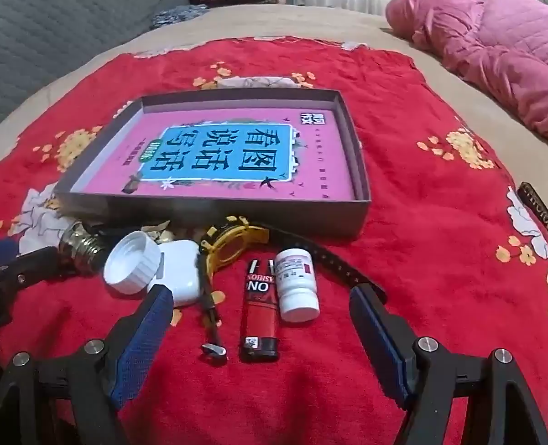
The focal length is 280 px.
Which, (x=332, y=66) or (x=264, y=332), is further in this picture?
(x=332, y=66)

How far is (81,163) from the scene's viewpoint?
26.6 centimetres

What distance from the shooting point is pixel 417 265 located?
0.20 m

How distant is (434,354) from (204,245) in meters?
0.16

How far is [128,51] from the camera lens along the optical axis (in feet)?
2.35

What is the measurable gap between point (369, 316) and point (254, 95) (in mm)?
349

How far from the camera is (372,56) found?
21.05 inches

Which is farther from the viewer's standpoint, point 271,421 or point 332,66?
point 332,66

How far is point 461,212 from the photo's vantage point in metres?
0.24

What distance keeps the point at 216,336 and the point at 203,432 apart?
2.55 inches

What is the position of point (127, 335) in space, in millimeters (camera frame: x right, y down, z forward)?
(-46, 36, 76)

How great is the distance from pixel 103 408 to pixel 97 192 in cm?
27.1

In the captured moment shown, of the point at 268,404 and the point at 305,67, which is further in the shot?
the point at 305,67

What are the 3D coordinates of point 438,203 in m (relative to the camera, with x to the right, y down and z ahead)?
(0.170, -0.019, 0.256)

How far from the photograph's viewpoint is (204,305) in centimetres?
18.2

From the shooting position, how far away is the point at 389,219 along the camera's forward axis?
234 millimetres

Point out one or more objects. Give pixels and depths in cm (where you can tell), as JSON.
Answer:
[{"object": "grey padded headboard", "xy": [17, 28]}, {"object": "shallow grey box", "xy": [218, 211], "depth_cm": 21.6}, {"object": "yellow-faced watch", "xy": [233, 244], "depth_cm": 21.2}, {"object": "white lid", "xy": [131, 261]}, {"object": "red lighter", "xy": [259, 315], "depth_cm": 17.6}, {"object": "white pill bottle", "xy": [295, 283], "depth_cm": 17.9}]

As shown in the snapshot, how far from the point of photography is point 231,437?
12.8 cm
